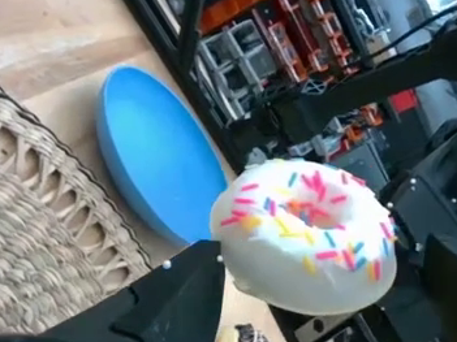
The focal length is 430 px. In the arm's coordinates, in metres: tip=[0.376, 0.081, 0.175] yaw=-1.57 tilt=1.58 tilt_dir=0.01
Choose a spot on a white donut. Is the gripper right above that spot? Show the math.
White donut: at (307, 251)
Where the gripper would land: (330, 254)
Offset right in the picture: about -0.008 m
Offset up in the picture: about -0.007 m
Picture right, in the arm's axes = (cos(yaw), sin(yaw)) = (cos(-1.57), sin(-1.57)) = (0.001, -1.000)
Picture up, in the arm's axes = (-sin(yaw), cos(yaw)) = (1.000, 0.001)
Move = offset right * picture right + offset up * picture up = -0.008 * (0.001, -1.000) + (-0.007) * (1.000, 0.001) = (-0.007, 0.008) m
New position = tip + move = (0.376, 0.081) + (-0.007, 0.008) = (0.369, 0.089) m
Distance to move = sqrt((-0.007)^2 + 0.008^2) = 0.011 m
Lined up (within 0.02 m)? 0.011 < 0.02, so yes
